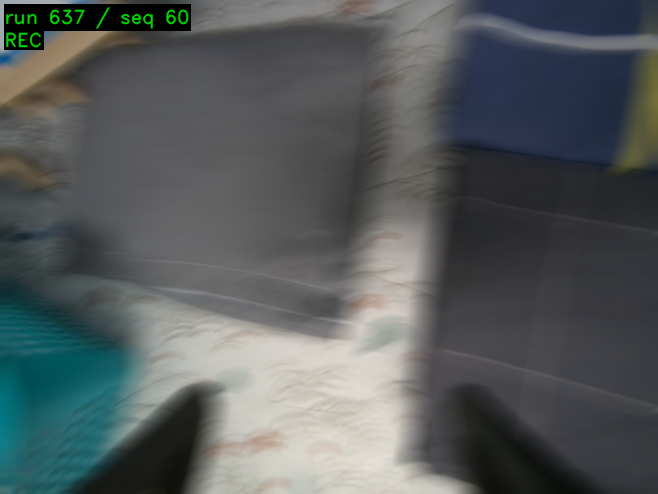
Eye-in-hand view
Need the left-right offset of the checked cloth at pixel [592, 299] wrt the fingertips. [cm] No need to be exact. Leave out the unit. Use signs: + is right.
+14
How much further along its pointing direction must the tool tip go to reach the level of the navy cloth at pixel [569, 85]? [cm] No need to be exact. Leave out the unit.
13
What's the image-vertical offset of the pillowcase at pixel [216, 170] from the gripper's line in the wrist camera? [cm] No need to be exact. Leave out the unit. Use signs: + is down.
-4
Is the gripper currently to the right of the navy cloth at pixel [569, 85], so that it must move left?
No.
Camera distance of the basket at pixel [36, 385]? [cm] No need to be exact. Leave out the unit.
16
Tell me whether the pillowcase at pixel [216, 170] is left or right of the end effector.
left
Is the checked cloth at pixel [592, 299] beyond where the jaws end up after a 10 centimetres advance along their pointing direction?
No.
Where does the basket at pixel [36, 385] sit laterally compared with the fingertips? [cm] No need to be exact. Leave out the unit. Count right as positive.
-18
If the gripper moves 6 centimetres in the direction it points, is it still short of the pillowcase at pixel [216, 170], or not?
Yes.
